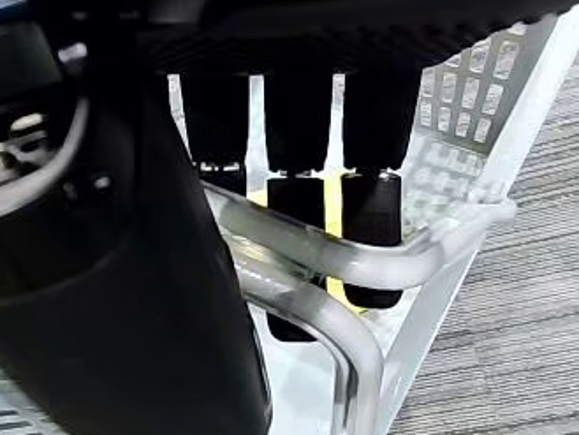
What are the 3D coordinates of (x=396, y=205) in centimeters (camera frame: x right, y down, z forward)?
(2.3, -0.3, 11.9)

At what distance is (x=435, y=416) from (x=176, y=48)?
58.6 cm

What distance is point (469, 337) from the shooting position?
0.599 metres

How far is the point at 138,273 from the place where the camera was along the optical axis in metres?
0.063

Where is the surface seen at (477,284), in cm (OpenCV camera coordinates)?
(21.5, 7.8, 62.2)

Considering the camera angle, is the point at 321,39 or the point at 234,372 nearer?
the point at 321,39

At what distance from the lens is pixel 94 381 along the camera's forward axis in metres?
0.073

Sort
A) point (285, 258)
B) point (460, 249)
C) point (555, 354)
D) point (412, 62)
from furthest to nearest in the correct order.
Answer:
point (555, 354), point (460, 249), point (285, 258), point (412, 62)

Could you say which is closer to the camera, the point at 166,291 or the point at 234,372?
the point at 166,291

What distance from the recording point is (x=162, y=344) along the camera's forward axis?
0.073m

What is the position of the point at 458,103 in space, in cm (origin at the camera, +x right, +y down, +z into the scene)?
(11.6, -7.9, 38.1)

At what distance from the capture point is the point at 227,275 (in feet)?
0.262

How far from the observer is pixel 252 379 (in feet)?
0.317

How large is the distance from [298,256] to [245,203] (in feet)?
0.046

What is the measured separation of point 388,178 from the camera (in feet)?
0.387

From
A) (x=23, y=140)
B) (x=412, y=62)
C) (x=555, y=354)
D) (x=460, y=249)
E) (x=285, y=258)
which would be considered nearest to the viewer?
(x=23, y=140)

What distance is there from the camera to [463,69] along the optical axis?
1.148 ft

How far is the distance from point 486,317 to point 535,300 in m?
0.057

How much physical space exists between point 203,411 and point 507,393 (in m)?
0.564

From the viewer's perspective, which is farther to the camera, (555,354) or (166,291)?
(555,354)

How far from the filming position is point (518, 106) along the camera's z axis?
0.831 feet

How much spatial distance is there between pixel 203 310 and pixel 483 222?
4.28 inches

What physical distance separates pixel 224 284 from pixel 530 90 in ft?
0.731
